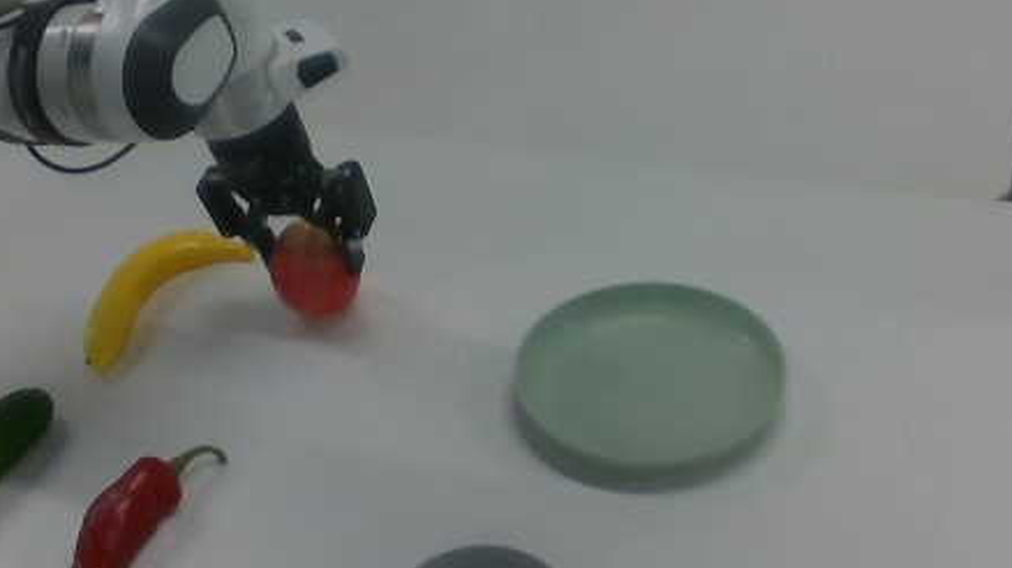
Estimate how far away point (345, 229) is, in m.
1.117
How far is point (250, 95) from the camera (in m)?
1.017
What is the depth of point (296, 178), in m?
1.089
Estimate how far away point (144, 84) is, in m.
0.902
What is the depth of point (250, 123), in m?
1.029
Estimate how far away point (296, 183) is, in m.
1.093
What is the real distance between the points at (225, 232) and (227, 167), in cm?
10.7
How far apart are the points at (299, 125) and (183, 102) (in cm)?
16.9
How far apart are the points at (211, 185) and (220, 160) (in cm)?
7.0
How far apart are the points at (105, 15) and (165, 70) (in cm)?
5.7
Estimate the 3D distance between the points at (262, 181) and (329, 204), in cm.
7.3
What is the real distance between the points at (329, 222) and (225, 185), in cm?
9.2
